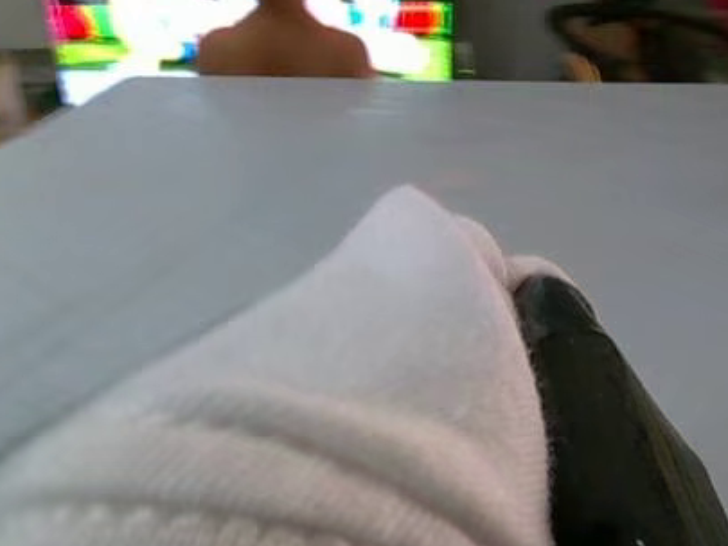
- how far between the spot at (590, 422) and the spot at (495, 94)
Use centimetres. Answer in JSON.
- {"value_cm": 82.1}
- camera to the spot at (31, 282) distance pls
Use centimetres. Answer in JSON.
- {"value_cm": 38.1}
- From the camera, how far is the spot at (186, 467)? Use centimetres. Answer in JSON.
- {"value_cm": 6.7}
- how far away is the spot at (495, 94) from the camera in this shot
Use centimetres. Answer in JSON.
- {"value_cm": 83.9}
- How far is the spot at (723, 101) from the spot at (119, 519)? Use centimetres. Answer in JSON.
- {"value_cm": 94.2}
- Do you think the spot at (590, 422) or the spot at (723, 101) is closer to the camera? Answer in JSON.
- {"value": "spot at (590, 422)"}
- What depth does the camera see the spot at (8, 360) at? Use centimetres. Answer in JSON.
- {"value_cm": 31.5}
